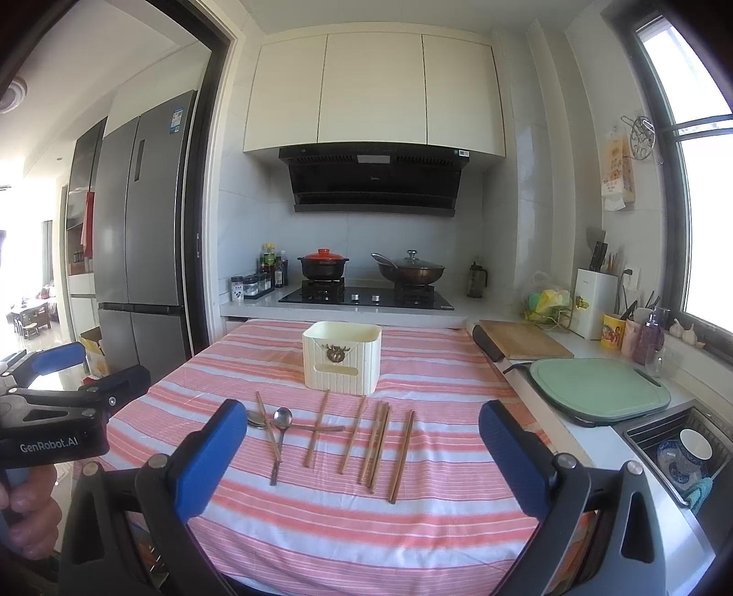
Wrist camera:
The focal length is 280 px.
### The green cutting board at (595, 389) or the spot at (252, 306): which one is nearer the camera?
The green cutting board at (595, 389)

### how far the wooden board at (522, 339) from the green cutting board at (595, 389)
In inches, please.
12.3 in

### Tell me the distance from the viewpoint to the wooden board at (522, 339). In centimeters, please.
72.9 cm

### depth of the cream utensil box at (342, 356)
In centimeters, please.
57.4 cm

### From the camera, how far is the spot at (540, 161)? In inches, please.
36.0 in

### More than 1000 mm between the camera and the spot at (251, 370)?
No

